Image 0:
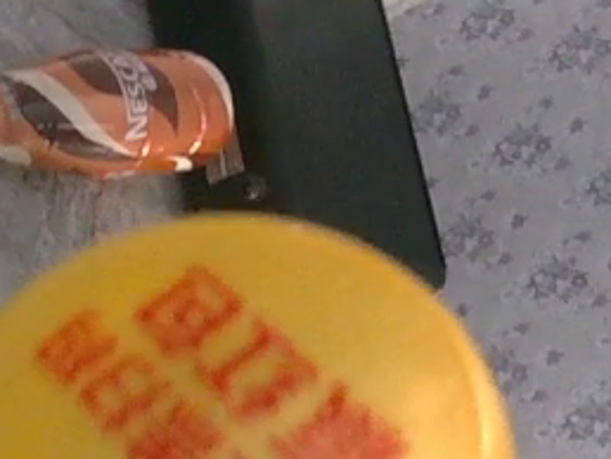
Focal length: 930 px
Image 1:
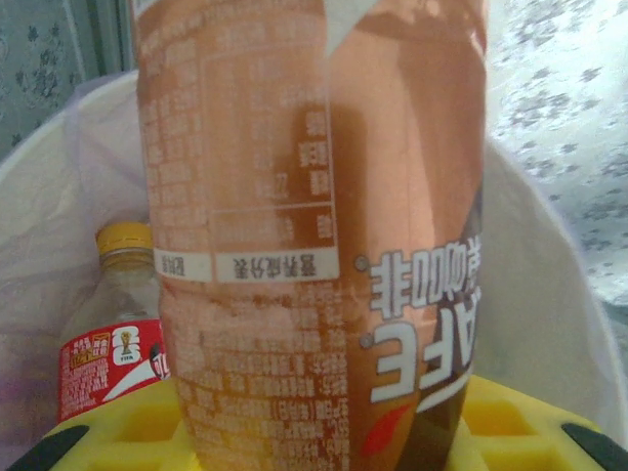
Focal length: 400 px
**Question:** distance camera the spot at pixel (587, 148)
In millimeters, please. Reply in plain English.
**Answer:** The distance between the lens and the spot at pixel (587, 148) is 369 mm.

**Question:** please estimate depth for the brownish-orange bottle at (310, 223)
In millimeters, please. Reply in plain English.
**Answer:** The scene depth at the brownish-orange bottle at (310, 223) is 46 mm.

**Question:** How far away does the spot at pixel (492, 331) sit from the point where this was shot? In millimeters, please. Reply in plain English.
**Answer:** The depth of the spot at pixel (492, 331) is 234 mm.

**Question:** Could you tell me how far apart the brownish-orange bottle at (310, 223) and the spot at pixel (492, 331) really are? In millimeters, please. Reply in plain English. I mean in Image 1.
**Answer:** From the brownish-orange bottle at (310, 223) to the spot at pixel (492, 331) it is 223 mm.

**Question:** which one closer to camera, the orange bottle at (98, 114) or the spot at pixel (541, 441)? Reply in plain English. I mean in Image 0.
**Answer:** Out of the orange bottle at (98, 114) and the spot at pixel (541, 441), closest to the camera is the orange bottle at (98, 114).

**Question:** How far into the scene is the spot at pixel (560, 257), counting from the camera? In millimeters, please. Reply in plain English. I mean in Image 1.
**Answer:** The z-distance from the camera to the spot at pixel (560, 257) is 198 mm.

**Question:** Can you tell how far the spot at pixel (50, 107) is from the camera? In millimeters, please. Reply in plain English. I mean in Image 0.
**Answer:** The camera is separated from the spot at pixel (50, 107) by 387 mm.

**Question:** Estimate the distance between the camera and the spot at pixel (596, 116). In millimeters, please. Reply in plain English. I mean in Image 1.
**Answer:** Along the camera's viewing axis, the spot at pixel (596, 116) is 334 mm out.

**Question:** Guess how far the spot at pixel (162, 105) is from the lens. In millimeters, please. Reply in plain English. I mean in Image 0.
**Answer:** The range from the camera to the spot at pixel (162, 105) is 426 mm.

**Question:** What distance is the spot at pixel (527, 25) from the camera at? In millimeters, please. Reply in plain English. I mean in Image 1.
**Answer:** Looking through the camera, the spot at pixel (527, 25) is about 280 mm away.

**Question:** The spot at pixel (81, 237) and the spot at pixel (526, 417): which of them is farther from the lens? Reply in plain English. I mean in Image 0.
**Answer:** Between the spot at pixel (81, 237) and the spot at pixel (526, 417), the one lying at greater depth is the spot at pixel (526, 417).

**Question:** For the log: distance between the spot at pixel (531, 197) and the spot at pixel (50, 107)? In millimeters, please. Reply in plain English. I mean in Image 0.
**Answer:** The spot at pixel (50, 107) lies at a distance from the spot at pixel (531, 197) of about 484 mm.

